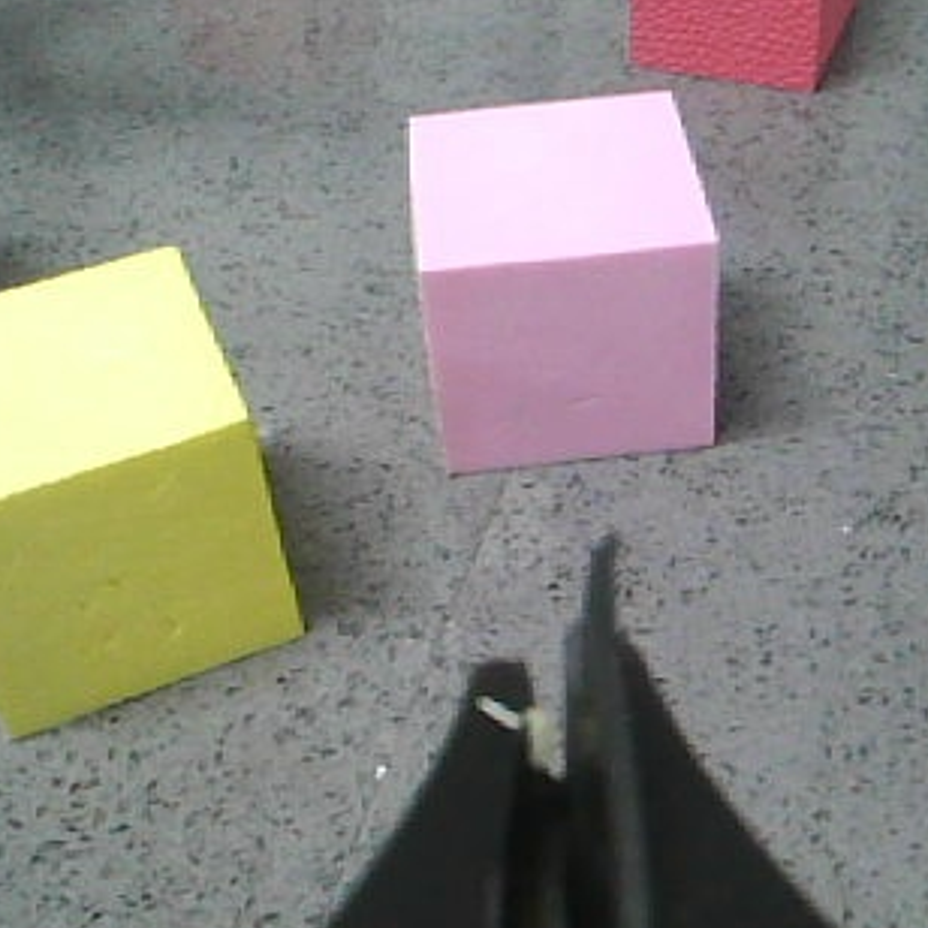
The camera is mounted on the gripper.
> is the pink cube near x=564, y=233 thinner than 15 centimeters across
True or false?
true
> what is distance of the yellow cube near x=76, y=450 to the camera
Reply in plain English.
It's 26.3 centimeters away.
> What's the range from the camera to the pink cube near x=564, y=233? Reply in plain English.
Its depth is about 30.6 centimeters.
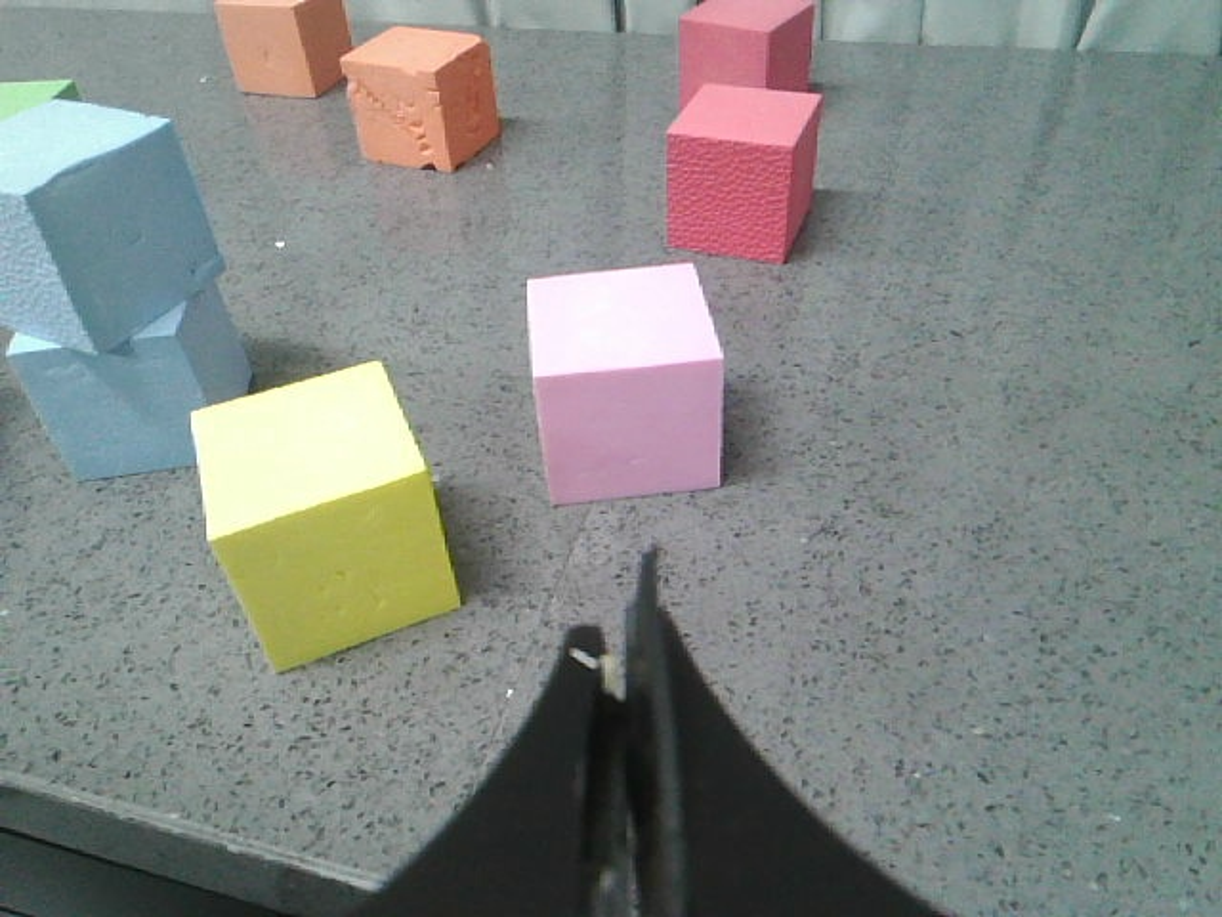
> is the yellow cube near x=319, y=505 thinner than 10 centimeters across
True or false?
true
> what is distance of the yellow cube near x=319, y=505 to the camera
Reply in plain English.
It's 26.0 centimeters away.
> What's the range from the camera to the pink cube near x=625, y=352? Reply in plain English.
Its depth is about 30.7 centimeters.
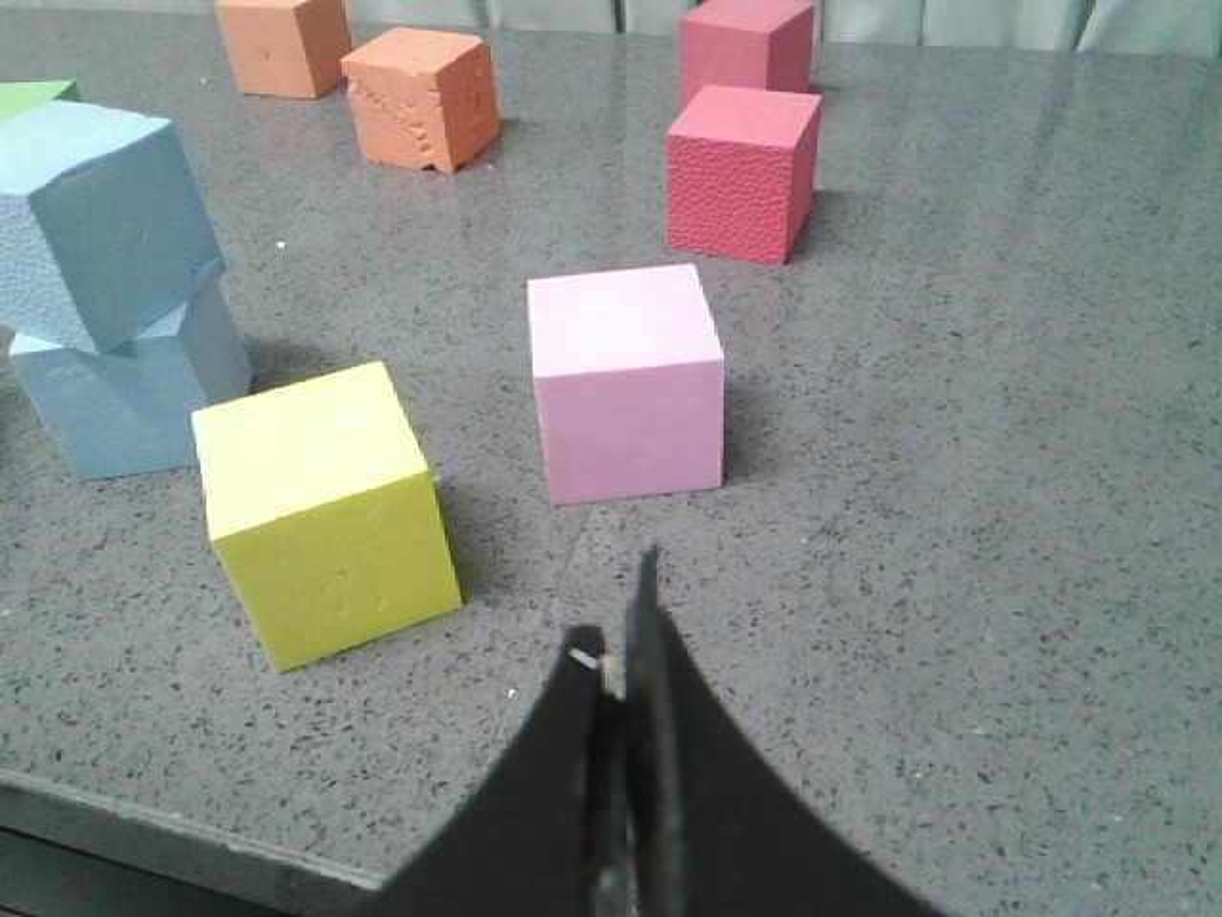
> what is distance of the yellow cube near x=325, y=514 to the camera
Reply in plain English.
It's 26.3 centimeters away.
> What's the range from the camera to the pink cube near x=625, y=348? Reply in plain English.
Its depth is about 31.0 centimeters.
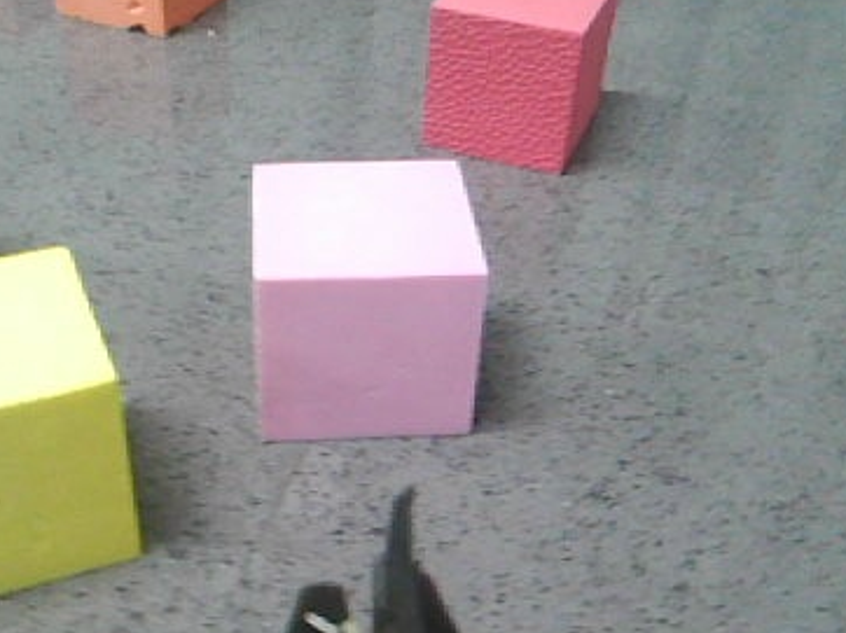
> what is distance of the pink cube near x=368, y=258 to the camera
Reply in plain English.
It's 30.7 centimeters away.
